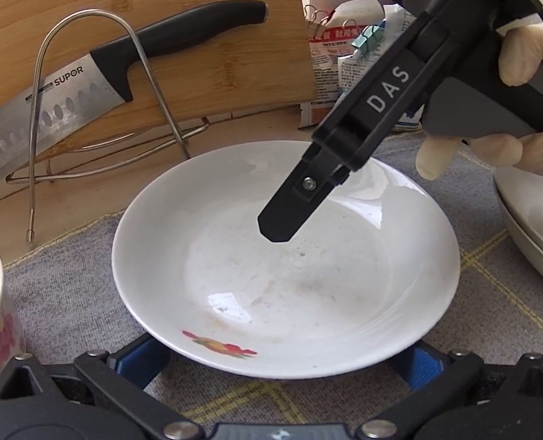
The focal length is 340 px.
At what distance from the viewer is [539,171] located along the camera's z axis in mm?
147

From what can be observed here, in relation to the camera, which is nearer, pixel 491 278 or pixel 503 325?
pixel 503 325

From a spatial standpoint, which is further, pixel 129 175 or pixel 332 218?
pixel 129 175

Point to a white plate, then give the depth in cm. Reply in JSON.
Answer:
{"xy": [329, 291], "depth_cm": 16.6}

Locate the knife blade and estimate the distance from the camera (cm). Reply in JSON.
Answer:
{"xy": [11, 133], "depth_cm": 18.1}

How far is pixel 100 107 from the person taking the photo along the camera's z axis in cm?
20.6

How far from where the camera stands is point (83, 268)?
187mm

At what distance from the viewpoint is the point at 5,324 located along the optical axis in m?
0.10

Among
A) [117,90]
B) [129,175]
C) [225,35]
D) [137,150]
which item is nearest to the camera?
[117,90]

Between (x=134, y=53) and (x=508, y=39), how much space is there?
22.5 centimetres

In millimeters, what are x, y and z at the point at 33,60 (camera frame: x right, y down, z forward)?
(-172, -121, 179)

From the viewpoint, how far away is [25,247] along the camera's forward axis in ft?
0.67

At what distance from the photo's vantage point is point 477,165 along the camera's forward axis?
0.30m

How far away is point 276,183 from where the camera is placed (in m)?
0.23

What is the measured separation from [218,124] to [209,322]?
0.888 feet

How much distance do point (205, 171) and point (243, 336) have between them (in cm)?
11.8

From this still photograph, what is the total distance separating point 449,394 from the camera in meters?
0.07

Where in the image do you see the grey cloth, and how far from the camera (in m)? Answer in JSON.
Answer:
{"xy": [510, 345], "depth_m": 0.136}

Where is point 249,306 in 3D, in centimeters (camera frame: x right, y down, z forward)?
(-1.1, 4.2, 16.0)
